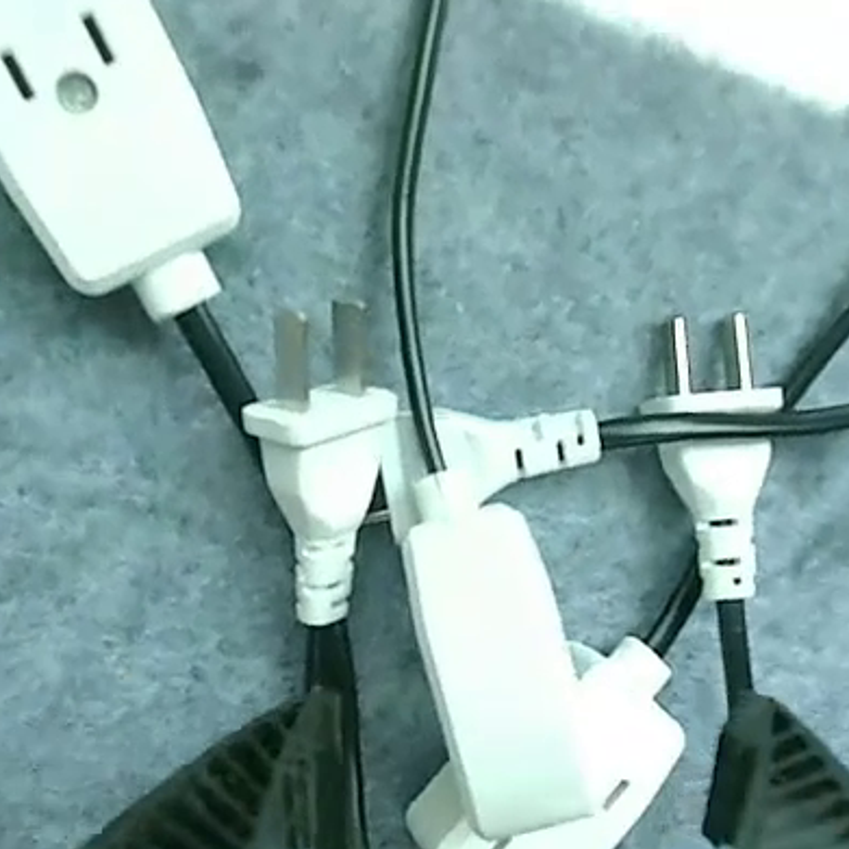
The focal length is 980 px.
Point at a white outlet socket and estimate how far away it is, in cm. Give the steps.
Position in the image: (87, 131)
Opposite edges: (1, 183), (189, 83)
Span in pixels = √((189 − 1)² + (183 − 83)²) = 213 px
Physical span ≈ 3.0 cm
Depth = focal length × physical span ÷ span in pixels = 980 × 3.0 ÷ 213 = 13.8 cm
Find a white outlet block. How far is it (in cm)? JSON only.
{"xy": [522, 719], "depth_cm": 15.3}
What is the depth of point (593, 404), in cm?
19.1
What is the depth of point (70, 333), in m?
0.164
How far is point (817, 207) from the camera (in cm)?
19.2
